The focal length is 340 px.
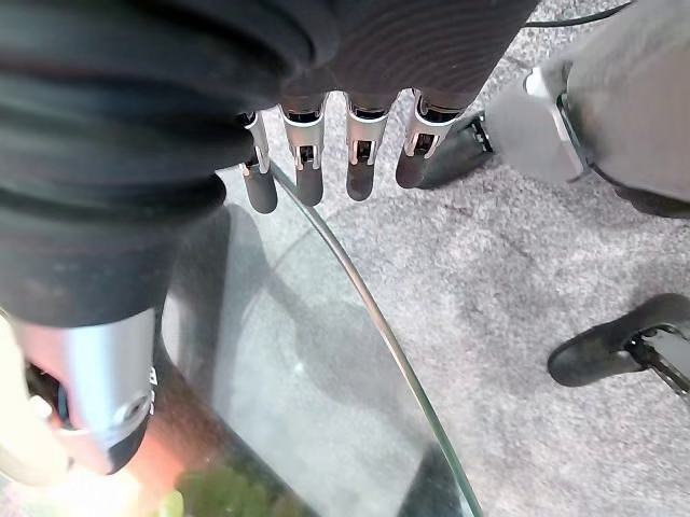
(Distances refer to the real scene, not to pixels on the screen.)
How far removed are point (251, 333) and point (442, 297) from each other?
0.398 metres

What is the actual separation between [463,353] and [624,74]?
0.533 metres

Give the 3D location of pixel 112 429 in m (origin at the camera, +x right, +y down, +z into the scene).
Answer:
(-0.039, 0.028, 0.062)

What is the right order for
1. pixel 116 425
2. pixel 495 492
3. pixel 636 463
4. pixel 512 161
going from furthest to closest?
1. pixel 495 492
2. pixel 636 463
3. pixel 512 161
4. pixel 116 425

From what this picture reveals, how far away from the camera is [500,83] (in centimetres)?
46.8

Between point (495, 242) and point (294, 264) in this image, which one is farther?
point (294, 264)

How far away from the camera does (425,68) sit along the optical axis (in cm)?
7.4

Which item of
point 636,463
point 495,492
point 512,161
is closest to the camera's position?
point 512,161

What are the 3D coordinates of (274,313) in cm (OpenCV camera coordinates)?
(-11.1, 7.8, 69.1)

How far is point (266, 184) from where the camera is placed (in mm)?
145

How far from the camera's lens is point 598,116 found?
135 millimetres

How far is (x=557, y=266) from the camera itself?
50.8 centimetres

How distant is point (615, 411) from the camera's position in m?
0.546

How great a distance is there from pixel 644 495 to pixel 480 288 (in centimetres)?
46.2

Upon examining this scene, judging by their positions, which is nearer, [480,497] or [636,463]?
[636,463]

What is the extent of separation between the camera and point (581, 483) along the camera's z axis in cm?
59.6

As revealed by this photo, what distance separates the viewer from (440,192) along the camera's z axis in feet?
1.721

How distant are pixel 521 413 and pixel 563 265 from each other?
0.873ft

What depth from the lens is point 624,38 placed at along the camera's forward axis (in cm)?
11.0

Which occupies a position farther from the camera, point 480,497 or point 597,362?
point 480,497

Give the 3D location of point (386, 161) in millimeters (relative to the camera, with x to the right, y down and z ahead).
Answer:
(91, -181, 535)

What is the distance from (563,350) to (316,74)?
0.600m

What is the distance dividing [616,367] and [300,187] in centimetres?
55.3
